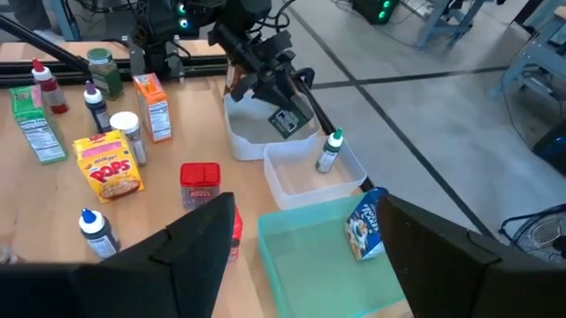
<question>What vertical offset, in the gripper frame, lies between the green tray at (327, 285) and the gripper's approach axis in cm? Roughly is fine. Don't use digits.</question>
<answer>Down thirty-two centimetres</answer>
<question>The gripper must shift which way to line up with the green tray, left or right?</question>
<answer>Right</answer>
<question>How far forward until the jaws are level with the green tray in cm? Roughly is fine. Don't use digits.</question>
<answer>Twenty-eight centimetres</answer>
